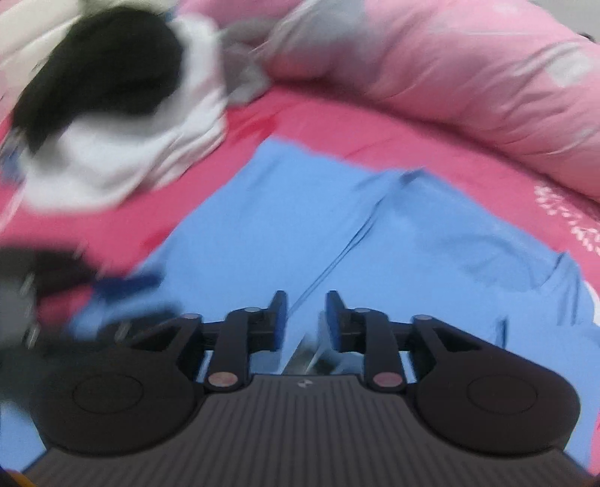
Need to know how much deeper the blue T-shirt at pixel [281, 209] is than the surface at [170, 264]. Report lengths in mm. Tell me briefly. Estimated 35 millimetres.
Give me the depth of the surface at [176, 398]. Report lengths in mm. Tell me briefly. About 48 millimetres.
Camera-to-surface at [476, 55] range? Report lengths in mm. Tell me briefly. Somewhere near 218 millimetres.
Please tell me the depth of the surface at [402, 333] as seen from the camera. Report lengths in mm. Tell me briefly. Somewhere near 85 millimetres.
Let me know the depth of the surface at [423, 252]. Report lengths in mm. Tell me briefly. Depth: 206 millimetres.
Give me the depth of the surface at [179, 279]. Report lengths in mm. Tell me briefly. Approximately 188 millimetres.
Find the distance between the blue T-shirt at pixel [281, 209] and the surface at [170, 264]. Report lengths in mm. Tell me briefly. Just about 100 millimetres.
